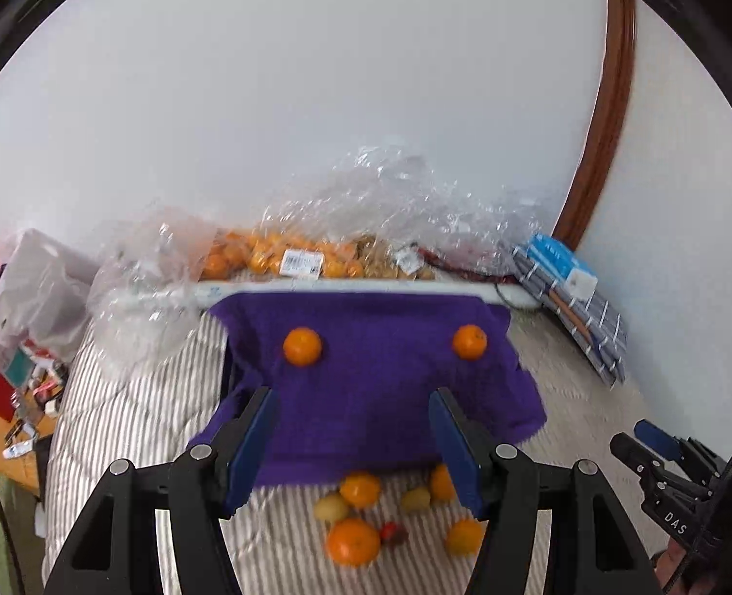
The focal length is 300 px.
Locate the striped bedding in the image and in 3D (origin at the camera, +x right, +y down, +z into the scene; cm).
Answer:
[140, 416], at (-22.9, 11.8, 22.1)

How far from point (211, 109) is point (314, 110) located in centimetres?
15.3

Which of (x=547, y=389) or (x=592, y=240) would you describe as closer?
(x=547, y=389)

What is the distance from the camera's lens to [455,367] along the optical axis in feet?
1.103

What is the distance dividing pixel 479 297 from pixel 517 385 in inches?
5.50

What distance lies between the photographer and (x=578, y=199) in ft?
1.860

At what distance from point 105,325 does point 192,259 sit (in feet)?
0.534

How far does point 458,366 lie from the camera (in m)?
0.338

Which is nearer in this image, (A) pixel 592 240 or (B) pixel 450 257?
(B) pixel 450 257

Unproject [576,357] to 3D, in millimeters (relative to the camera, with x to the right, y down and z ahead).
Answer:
(356, 94, 403)

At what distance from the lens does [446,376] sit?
32.6 cm

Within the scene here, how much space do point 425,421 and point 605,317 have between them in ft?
1.545

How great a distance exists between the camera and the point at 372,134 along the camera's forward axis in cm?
42.0

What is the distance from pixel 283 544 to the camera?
0.559 feet

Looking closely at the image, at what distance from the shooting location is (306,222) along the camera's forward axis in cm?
43.2

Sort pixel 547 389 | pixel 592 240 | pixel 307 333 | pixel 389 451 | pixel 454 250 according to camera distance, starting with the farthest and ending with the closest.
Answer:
pixel 592 240
pixel 454 250
pixel 547 389
pixel 307 333
pixel 389 451

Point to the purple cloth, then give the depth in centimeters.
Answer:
[373,392], 29.7 centimeters

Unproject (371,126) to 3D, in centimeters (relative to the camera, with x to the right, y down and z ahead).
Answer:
(1.0, -26.7, 41.1)

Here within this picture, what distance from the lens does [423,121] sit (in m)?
0.422
